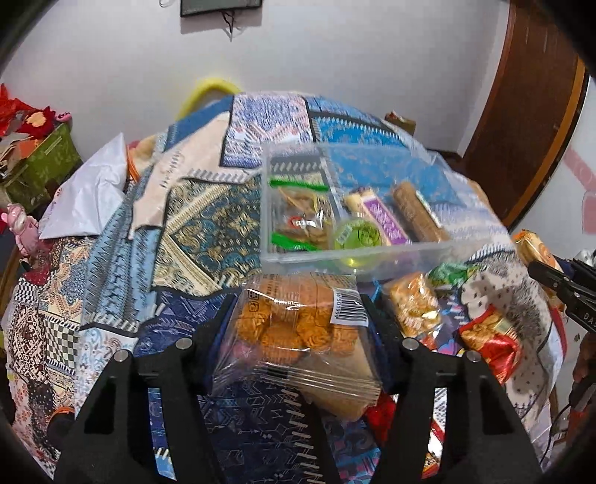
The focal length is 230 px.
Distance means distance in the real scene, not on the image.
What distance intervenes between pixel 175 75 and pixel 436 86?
1724mm

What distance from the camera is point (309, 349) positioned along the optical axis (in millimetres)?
89

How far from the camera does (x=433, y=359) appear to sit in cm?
6.4

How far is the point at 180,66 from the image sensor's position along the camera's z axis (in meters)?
0.810

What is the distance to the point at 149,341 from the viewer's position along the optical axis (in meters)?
0.183

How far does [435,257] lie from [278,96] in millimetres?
481

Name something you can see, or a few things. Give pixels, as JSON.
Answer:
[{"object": "red foil snack bag", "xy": [488, 342]}, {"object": "dark wall-mounted screen", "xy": [219, 7]}]

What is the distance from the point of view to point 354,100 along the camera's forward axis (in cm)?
122.9

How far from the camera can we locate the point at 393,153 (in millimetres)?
371

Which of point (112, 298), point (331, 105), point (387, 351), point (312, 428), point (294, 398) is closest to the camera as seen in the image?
point (387, 351)

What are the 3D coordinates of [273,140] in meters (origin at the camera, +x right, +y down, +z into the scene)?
(-0.047, -0.182, 0.388)

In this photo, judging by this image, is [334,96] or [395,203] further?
[334,96]

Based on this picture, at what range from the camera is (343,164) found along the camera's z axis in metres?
0.349

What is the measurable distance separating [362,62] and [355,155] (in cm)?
116.0

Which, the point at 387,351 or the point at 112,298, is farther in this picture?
the point at 112,298

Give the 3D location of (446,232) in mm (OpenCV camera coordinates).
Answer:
(181, -10, 240)

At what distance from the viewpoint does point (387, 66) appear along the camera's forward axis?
1049 millimetres

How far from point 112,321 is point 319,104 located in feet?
1.886
